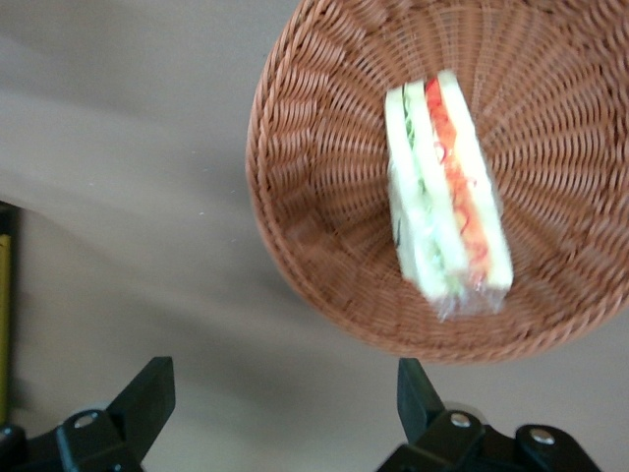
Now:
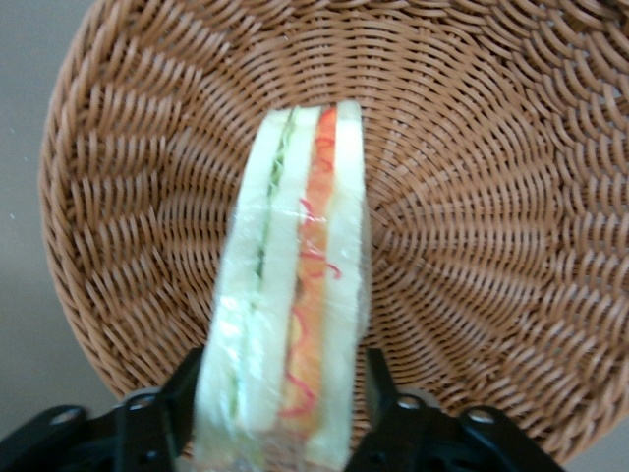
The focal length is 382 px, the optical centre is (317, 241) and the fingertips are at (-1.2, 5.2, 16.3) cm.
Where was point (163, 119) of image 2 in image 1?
[308, 116]
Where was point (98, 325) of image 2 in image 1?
[299, 263]
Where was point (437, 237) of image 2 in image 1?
[521, 152]
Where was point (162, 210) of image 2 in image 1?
[313, 182]
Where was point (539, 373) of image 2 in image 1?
[616, 233]
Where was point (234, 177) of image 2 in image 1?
[364, 145]
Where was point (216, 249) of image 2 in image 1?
[359, 199]
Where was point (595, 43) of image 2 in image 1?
out of view
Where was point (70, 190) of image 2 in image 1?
[267, 177]
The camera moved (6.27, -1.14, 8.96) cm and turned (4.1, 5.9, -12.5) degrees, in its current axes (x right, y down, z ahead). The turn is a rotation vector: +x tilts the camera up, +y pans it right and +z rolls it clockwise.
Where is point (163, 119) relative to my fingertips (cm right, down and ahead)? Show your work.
In image 1: (308, 116)
Lens distortion: small
Corrected for the turn = (308, 116) rotated by (-4.1, -5.9, 12.5) degrees = (293, 142)
Disparity in x = 293 - 163 = 130 px
Pixels from centre = 293 - 317 = -24 px
Depth = (focal length * move right - pixels from centre * move ahead) / disparity = (382 * 6.27 - (-24) * 8.96) / 130 = (2395.14 - (-215.04)) / 130 = 2610.18 / 130 = 20.1 cm
Right of the camera = (x - centre x) * depth / focal length = (163 - 317) * 20.1 / 382 = -8.1 cm
Down from the camera = (y - centre y) * depth / focal length = (119 - 241) * 20.1 / 382 = -6.4 cm
Offset = (right, down, depth) - fingertips = (-8.1, -6.4, 20.1) - (-1.2, 5.2, 16.3) = (-6.9, -11.6, 3.8) cm
Would the fingertips close on that exact spot? no
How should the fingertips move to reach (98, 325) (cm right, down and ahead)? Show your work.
In image 1: (299, 263)
Lens distortion: small
Corrected for the turn = (299, 263) rotated by (-4.1, -5.9, 12.5) degrees = (252, 282)
Disparity in x = 252 - 98 = 154 px
Pixels from centre = 252 - 317 = -65 px
Depth = (focal length * move right - pixels from centre * move ahead) / disparity = (382 * 6.27 - (-65) * 8.96) / 154 = (2395.14 - (-582.4)) / 154 = 2977.54 / 154 = 19.3 cm
Right of the camera = (x - centre x) * depth / focal length = (98 - 317) * 19.3 / 382 = -11.1 cm
Down from the camera = (y - centre y) * depth / focal length = (325 - 241) * 19.3 / 382 = 4.2 cm
Offset = (right, down, depth) - fingertips = (-11.1, 4.2, 19.3) - (-1.2, 5.2, 16.3) = (-9.9, -1.0, 3.0) cm
Would the fingertips close on that exact spot? no
